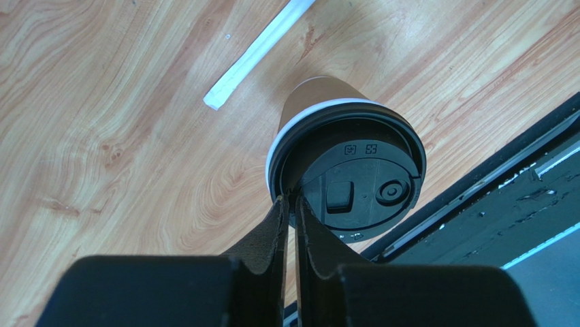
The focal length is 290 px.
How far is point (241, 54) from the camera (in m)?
0.221
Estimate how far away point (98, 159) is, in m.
0.260
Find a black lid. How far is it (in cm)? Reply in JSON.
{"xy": [349, 156], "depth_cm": 14.3}
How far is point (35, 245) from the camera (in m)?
0.311
